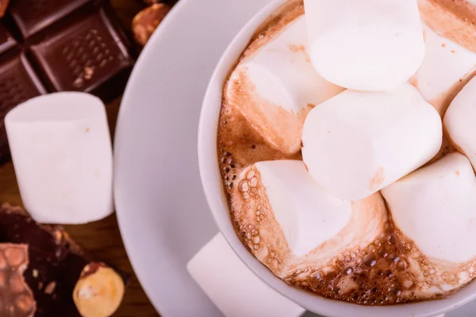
[request] What's the z-distance of the hazelnut at pixel (147, 21) from the camera, in cm?
[reply] 18.3
[request] Does the white marshmallow in mug at pixel (280, 88) measure wider than 3.4 centimetres across? True or false?
[reply] false
[request] Find the true width of the chocolate bar square at pixel (82, 55). Give it in cm.
[reply] 1.9
